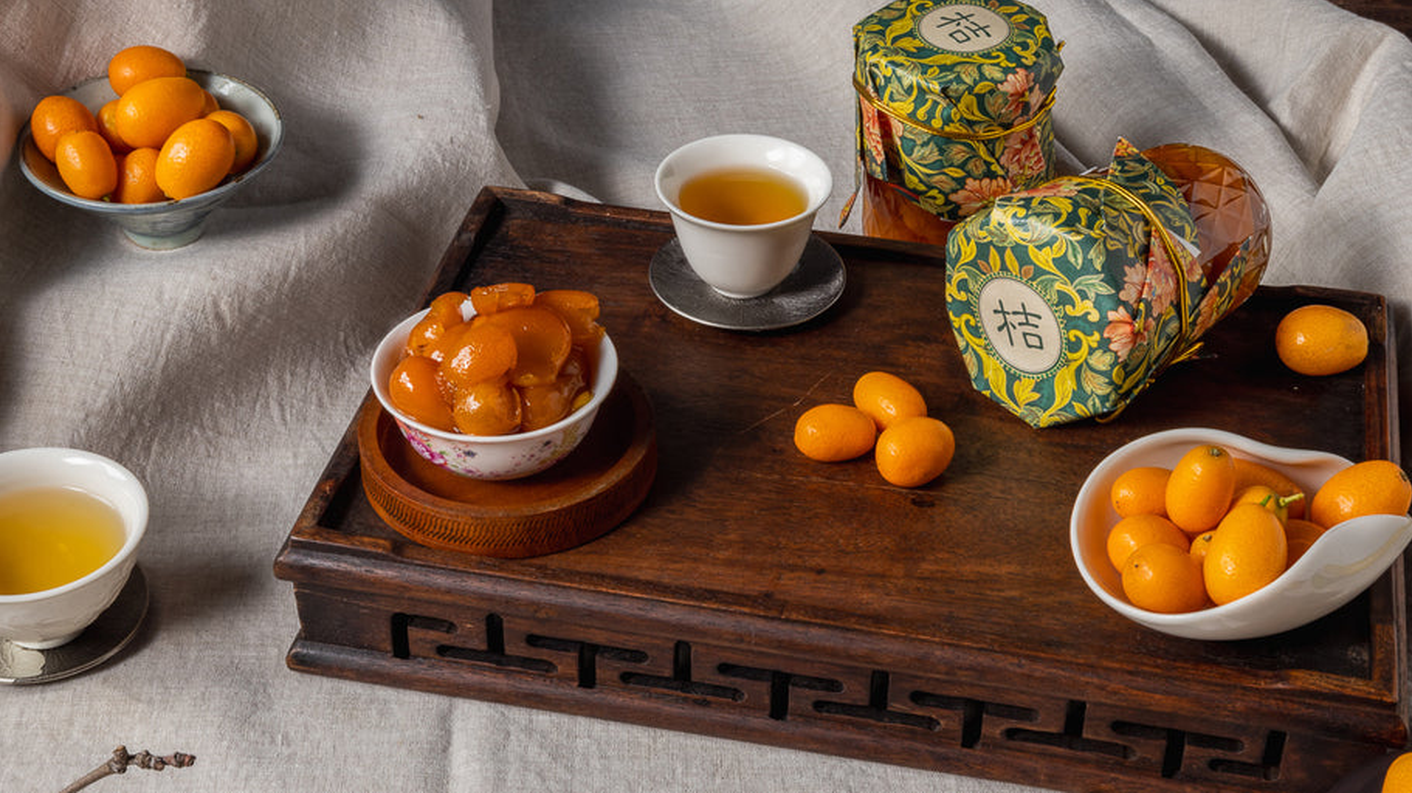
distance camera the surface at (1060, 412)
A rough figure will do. The depth is 88 cm.
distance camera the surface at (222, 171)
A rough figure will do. The depth is 97 cm.
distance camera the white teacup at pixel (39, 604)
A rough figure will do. The depth is 82 cm.
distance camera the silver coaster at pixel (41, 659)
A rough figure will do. The depth is 86 cm.
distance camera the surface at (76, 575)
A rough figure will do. The depth is 84 cm.
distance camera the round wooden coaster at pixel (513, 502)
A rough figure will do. The depth is 83 cm.
